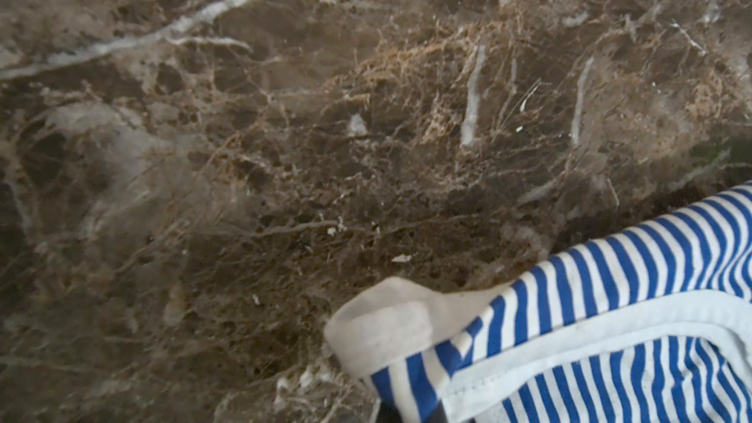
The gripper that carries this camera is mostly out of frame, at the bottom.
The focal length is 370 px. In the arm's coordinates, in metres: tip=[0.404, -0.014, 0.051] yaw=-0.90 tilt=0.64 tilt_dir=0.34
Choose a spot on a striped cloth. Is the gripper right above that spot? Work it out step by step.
Striped cloth: pixel (695, 376)
Going straight down, the gripper lands at: (384, 365)
Gap right in the image: about 0.136 m
Gap up in the image: about -0.012 m
Image right, in the arm's axes = (cos(yaw), sin(yaw)) = (cos(-0.90), sin(-0.90)) = (0.622, -0.783)
Image up, in the arm's axes = (-sin(yaw), cos(yaw)) = (0.783, 0.622)
Move = gap right * image right + gap up * image up = 0.136 * (0.622, -0.783) + (-0.012) * (0.783, 0.622) = (0.075, -0.114) m
Target = tip + move = (0.404, -0.014) + (0.075, -0.114) = (0.479, -0.128) m
Length of the move = sqrt(0.075^2 + (-0.114)^2) = 0.136 m
Lined up (within 0.02 m)? 0.136 >= 0.02, so no
